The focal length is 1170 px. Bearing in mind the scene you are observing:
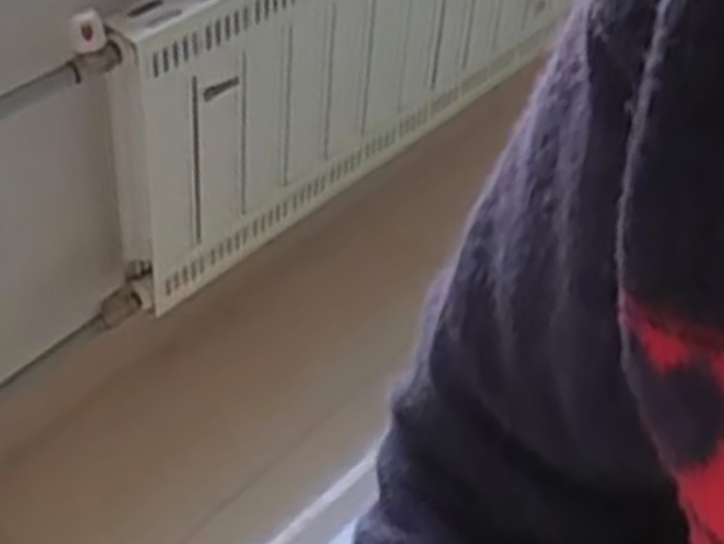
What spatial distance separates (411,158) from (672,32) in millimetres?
1795

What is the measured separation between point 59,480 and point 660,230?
1556 mm

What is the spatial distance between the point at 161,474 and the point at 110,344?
24.8cm

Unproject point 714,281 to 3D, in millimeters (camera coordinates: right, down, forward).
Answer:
(72, 2, 239)

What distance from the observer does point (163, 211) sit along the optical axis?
5.032ft

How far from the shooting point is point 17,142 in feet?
4.009

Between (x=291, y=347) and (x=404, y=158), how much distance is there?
1.251 ft

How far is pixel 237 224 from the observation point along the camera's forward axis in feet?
5.439

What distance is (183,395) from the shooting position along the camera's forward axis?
5.983ft

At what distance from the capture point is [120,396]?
175.2 centimetres

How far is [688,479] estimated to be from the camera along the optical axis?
0.258 m

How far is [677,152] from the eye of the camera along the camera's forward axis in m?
0.239

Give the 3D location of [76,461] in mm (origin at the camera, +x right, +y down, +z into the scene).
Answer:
(-413, 273, 1703)

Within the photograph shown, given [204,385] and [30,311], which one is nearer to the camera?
[30,311]

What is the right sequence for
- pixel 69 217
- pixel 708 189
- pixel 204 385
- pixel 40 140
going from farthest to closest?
pixel 204 385
pixel 69 217
pixel 40 140
pixel 708 189

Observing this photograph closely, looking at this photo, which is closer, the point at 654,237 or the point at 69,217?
the point at 654,237

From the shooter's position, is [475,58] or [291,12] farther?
[475,58]

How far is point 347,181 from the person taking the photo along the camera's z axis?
1.825 meters

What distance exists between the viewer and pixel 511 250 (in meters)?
0.335

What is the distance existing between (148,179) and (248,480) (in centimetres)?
60.8

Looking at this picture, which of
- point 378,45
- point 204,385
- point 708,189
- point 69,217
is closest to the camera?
point 708,189

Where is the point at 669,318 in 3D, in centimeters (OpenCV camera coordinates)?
(6.5, 1.0, 24.9)
